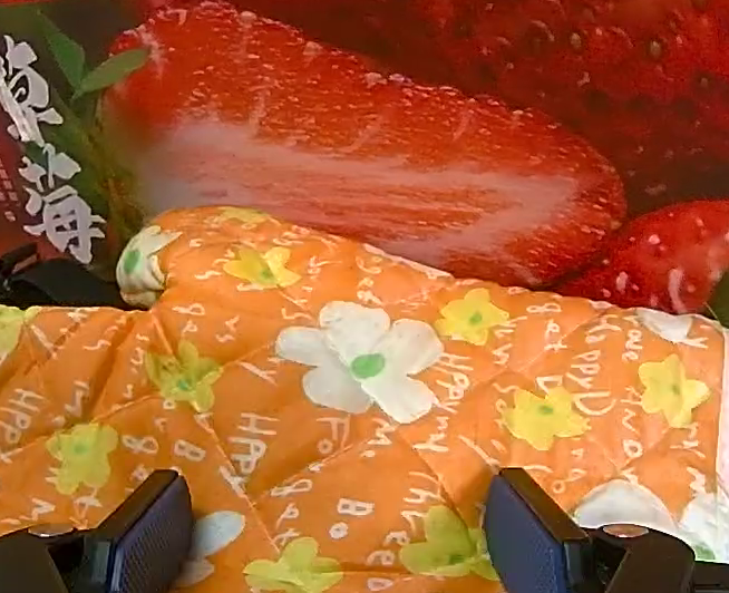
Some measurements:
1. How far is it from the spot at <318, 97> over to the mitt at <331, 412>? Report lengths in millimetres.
91 mm.
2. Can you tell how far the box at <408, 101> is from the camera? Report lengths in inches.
8.1 in.
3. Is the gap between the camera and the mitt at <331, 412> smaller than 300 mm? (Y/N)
Y.
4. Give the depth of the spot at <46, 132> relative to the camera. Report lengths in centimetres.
25.8 cm.
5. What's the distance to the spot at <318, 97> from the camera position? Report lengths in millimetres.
213 mm.
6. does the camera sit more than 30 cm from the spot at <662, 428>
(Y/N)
N.
